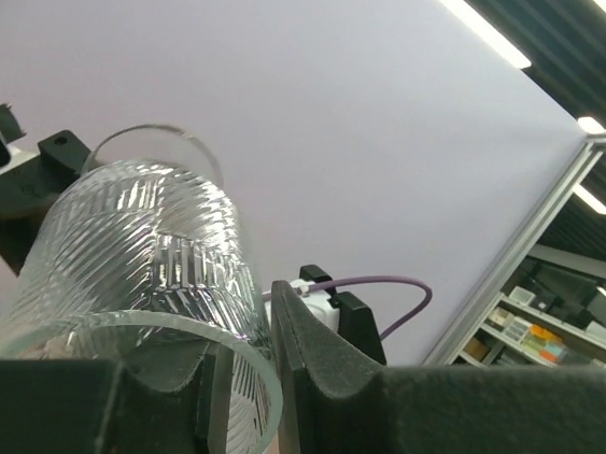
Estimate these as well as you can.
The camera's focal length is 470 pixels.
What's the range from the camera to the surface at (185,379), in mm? around 66 millimetres
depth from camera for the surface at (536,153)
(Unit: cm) around 92.6 centimetres
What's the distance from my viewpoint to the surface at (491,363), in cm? around 453.2 centimetres
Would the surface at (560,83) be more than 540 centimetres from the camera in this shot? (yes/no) no
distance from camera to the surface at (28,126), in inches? around 28.6 inches
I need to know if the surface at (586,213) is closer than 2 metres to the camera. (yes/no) no
